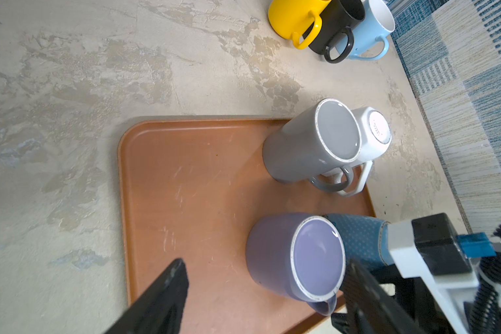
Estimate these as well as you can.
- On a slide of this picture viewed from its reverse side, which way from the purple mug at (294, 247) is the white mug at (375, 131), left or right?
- left
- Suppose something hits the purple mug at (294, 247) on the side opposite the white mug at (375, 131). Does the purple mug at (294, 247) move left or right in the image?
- right
